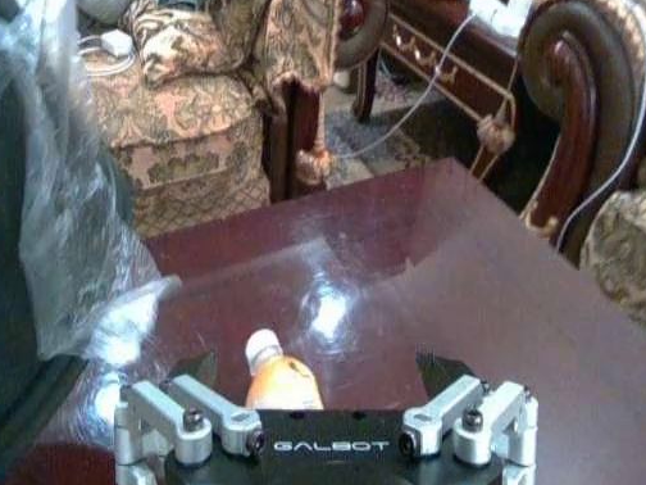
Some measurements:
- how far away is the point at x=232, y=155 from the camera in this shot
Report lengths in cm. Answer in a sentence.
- By my estimate, the point at x=232, y=155 is 87.7 centimeters from the camera.
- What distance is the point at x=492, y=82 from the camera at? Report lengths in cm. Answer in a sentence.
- Along the camera's viewing axis, the point at x=492, y=82 is 117.8 centimeters out.
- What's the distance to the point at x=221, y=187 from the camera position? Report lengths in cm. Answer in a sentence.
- The point at x=221, y=187 has a depth from the camera of 90.6 centimeters.
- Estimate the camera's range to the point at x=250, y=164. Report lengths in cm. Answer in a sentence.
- The distance from the camera to the point at x=250, y=164 is 92.3 centimeters.
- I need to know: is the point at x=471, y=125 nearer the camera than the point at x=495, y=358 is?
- No
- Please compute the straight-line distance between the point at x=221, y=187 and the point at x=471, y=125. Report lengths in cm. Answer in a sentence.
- The point at x=471, y=125 lies at a distance from the point at x=221, y=187 of about 80.0 centimeters.
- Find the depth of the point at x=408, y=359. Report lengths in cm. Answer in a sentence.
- Along the camera's viewing axis, the point at x=408, y=359 is 43.6 centimeters out.
